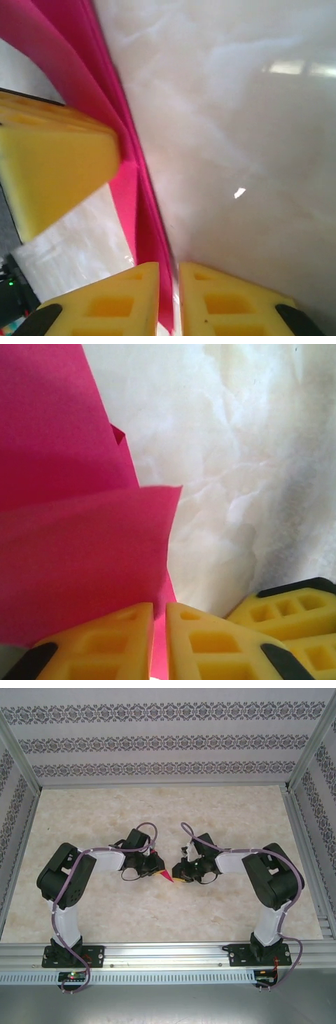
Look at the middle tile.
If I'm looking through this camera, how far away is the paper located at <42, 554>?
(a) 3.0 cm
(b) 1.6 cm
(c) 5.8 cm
c
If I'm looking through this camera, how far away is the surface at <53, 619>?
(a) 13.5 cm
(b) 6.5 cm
b
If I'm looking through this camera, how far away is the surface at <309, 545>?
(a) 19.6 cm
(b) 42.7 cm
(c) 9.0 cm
a
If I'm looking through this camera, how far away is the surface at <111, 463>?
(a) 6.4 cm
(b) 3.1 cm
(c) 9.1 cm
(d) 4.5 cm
a
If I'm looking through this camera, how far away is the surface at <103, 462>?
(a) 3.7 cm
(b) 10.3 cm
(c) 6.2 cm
c
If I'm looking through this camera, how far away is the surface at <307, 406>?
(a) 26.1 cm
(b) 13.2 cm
b
